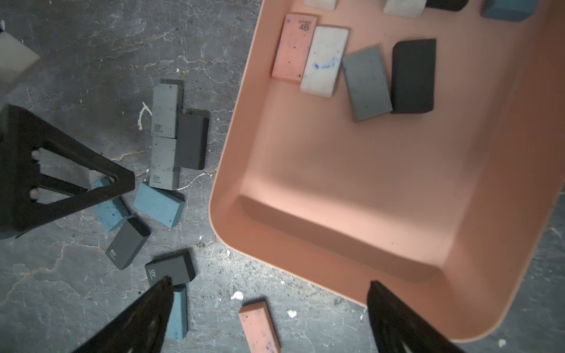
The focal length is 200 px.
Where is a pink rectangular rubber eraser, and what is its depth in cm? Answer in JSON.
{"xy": [299, 26], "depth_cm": 15.2}
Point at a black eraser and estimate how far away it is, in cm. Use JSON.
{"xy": [175, 266], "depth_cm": 18.6}
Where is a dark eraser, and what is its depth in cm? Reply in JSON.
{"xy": [413, 85], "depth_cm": 13.9}
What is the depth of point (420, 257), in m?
0.16
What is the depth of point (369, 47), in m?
0.15
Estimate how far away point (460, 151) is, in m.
0.15
